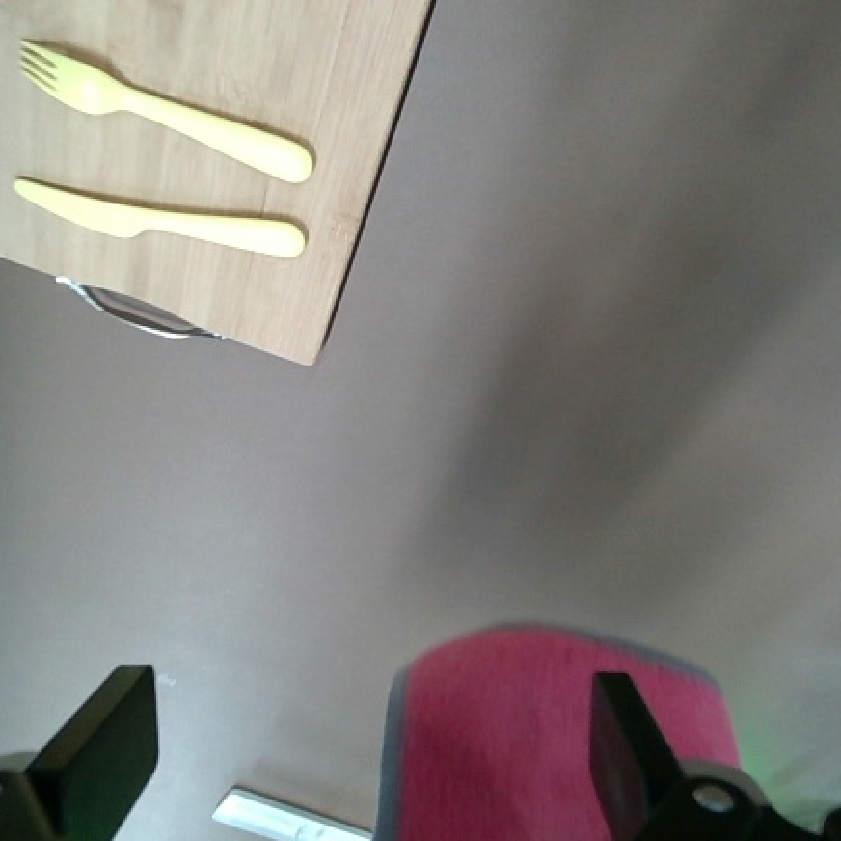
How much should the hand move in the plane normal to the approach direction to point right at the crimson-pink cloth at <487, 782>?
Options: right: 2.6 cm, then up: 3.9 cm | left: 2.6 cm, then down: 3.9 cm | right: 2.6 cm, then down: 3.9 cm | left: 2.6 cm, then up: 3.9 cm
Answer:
right: 2.6 cm, then down: 3.9 cm
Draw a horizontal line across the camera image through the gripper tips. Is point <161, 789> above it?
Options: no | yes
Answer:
no
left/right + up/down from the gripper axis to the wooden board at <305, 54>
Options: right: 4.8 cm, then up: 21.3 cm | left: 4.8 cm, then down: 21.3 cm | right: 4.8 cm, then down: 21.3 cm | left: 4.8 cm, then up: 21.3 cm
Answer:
left: 4.8 cm, then up: 21.3 cm
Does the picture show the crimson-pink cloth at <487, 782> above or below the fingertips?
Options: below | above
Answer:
below
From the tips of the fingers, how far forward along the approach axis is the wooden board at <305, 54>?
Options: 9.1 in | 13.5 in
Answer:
9.1 in
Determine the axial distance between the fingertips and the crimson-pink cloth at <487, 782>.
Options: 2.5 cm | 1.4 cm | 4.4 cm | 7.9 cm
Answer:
2.5 cm
